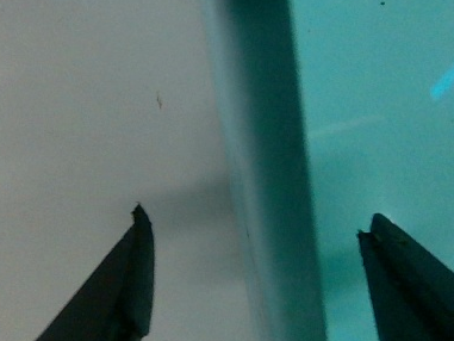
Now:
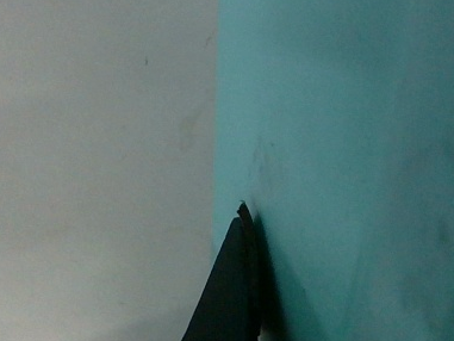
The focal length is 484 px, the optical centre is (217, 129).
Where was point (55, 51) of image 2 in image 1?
[9, 37]
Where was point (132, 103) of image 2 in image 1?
[174, 113]
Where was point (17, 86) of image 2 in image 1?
out of view
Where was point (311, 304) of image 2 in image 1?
on the gripper
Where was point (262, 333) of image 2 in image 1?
on the gripper
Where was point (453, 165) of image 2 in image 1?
moved
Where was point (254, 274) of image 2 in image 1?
on the gripper
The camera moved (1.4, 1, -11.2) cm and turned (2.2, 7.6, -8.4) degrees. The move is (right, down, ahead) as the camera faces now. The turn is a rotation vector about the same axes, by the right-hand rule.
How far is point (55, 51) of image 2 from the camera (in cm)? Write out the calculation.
Same point in image 1: (9, 37)
Lens distortion: small
Without the rotation = (9, 37) rotated by (-2.2, -7.6, 8.4) degrees = (-54, 15)
Disparity in x = -54 - 55 = -109 px
Pixels from centre = -54 - 217 = -271 px
Depth = (focal length * move right - pixels from centre * move ahead) / disparity = (484 * 1.4 - (-271) * (-11.2)) / (-109) = (677.6 - 3035.2) / (-109) = -2357.6 / (-109) = 21.6 cm
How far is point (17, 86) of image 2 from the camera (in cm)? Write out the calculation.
Same point in image 1: out of view, so can't triangulate
Estimated depth ~ 21.4 cm
